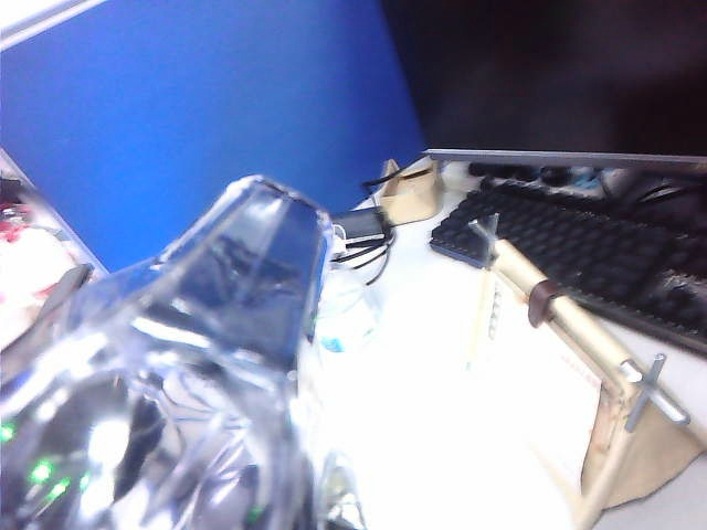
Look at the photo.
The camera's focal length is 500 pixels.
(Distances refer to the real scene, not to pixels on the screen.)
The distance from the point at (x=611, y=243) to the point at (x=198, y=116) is 0.543 m.
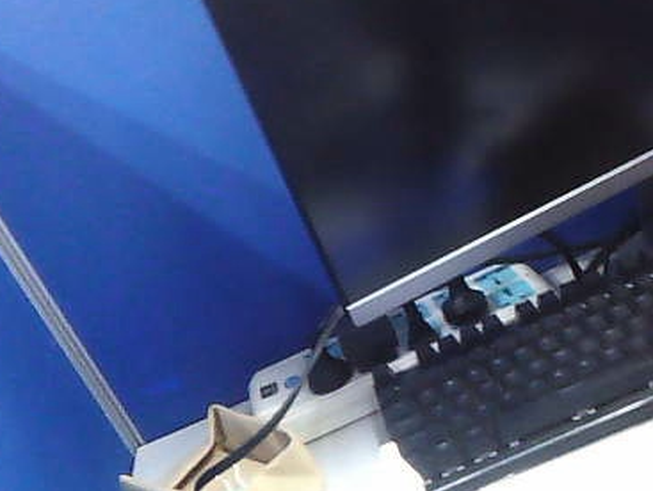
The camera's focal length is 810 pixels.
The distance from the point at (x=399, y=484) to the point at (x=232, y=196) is 0.410 m.
